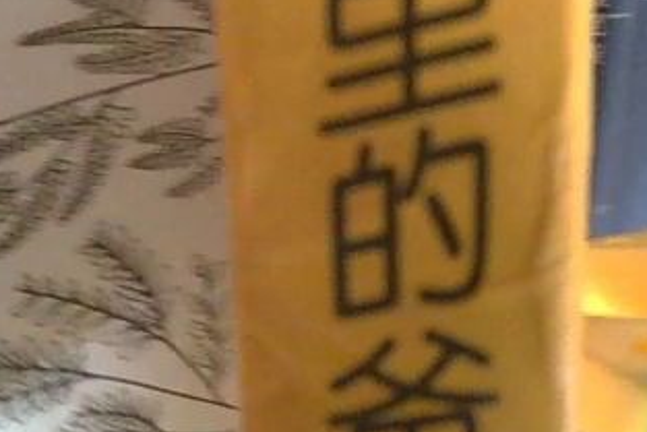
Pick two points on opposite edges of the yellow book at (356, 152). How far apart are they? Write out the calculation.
Physical size ≈ 2.1 cm
Opposite edges: (226, 152), (590, 152)
Size in pixels = 590 − 226 = 364 px
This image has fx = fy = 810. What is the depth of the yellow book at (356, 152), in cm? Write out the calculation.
Depth = focal length × physical size ÷ size in pixels = 810 × 2.1 ÷ 364 = 4.7 cm
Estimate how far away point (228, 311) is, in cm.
12.8
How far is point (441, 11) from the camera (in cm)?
4.4
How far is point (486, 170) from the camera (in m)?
0.04
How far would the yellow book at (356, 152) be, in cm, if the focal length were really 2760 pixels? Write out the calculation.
Depth = focal length × physical size ÷ size in pixels = 2760 × 2.1 ÷ 364 = 15.9 cm
